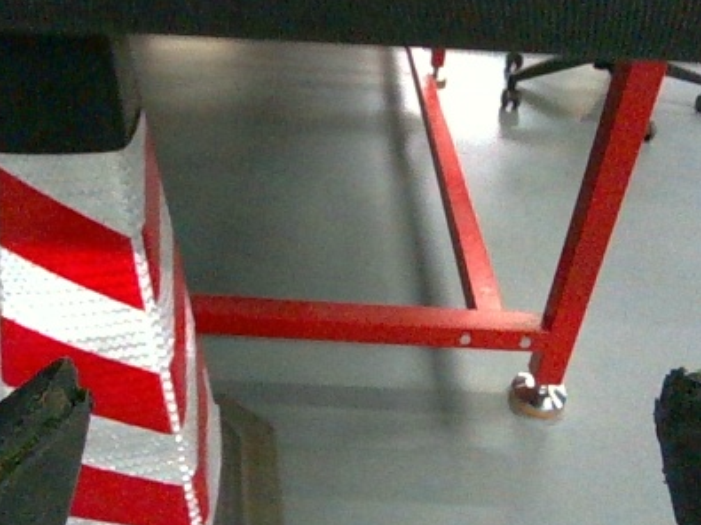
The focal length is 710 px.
Of pixel column 16, row 238 and pixel column 416, row 446, the one farther from the camera is pixel column 416, row 446.
Of pixel column 82, row 2 and pixel column 423, row 385, the camera is farther from pixel column 423, row 385.
Pixel column 696, row 20 sits 136 millimeters from the camera.
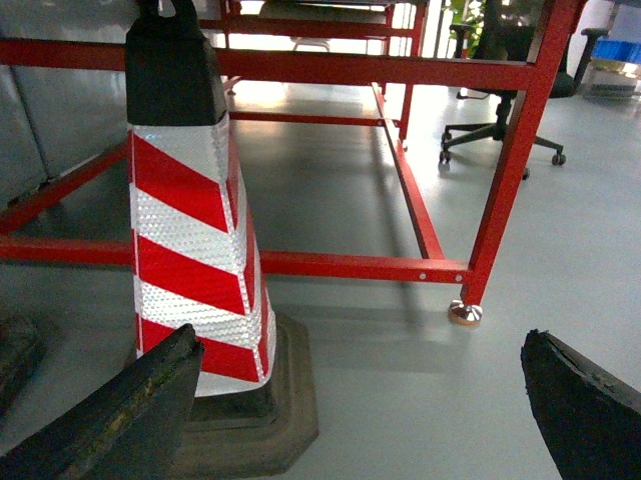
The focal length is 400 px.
Of pixel column 525, row 119 and pixel column 63, row 426, the one farther from the camera is pixel column 525, row 119.
Of pixel column 222, row 124 and pixel column 444, row 300, the camera is farther from pixel column 444, row 300.
Pixel column 81, row 429 sits 65 millimeters from the camera.
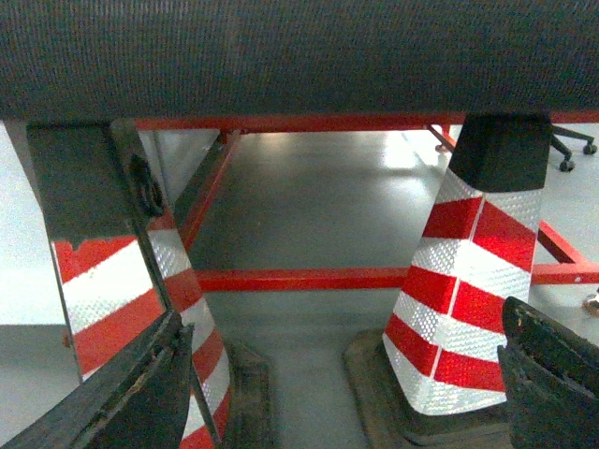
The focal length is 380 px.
Of pixel column 537, row 180 and pixel column 357, row 381, the one farther from the camera is pixel column 357, row 381.
Of pixel column 478, row 278 and pixel column 404, row 72, the camera is farther from pixel column 478, row 278.
Pixel column 409, row 371 sits 680 millimeters from the camera.
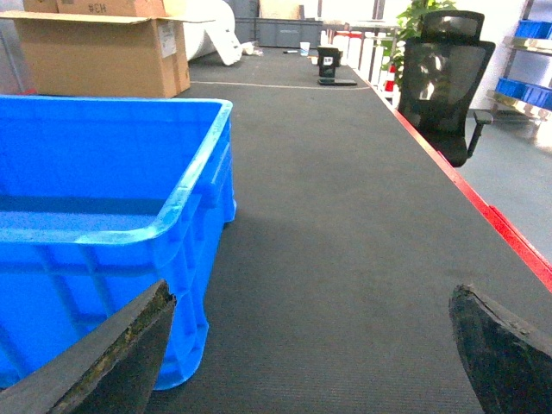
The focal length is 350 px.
Of pixel column 386, row 305 and pixel column 388, row 211, the one farther from the camera is pixel column 388, row 211.
Of pixel column 398, row 216 and pixel column 435, row 83, the camera is farther from pixel column 435, row 83.
Pixel column 457, row 218 sits 567 millimeters from the camera.
